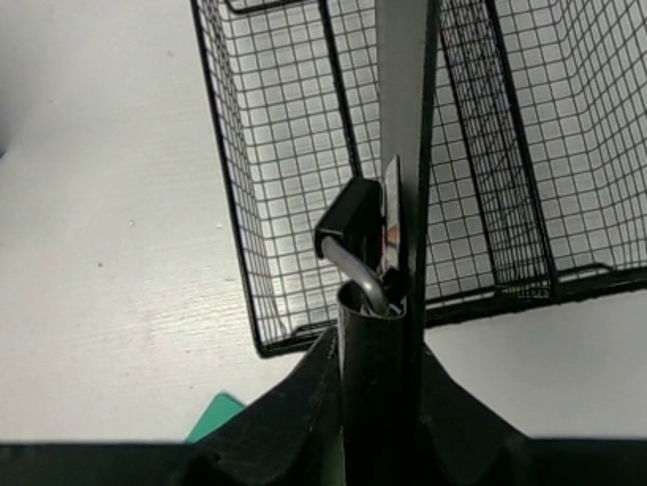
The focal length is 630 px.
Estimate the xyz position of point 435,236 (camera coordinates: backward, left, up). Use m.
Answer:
(-0.447, -0.082, 0.005)

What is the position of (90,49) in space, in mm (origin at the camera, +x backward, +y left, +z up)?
(-494, 178, 149)

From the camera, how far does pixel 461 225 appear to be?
1.460ft

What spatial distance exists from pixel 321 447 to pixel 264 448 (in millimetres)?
13

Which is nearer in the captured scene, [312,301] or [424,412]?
[424,412]

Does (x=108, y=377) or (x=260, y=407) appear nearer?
(x=260, y=407)

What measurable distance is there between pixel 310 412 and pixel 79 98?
461 millimetres

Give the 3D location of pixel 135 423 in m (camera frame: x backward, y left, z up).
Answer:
(-0.462, 0.137, -0.132)

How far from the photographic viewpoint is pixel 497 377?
434mm

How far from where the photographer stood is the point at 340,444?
11.1 centimetres

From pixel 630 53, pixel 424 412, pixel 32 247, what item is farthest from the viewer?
pixel 32 247

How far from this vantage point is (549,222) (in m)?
0.441

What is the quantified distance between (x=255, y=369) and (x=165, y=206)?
139mm

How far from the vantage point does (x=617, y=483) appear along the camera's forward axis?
3.1 centimetres

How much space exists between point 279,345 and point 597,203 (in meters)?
0.251

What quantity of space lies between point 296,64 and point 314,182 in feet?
0.300

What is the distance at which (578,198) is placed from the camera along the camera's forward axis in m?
0.439

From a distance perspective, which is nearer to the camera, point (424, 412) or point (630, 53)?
point (424, 412)

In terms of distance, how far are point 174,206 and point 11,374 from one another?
17.4cm

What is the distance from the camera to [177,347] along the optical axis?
18.26 inches

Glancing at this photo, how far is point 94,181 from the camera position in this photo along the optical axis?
1.587ft

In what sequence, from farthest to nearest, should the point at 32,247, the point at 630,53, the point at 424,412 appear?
the point at 32,247
the point at 630,53
the point at 424,412

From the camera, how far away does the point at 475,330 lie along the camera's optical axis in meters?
0.439
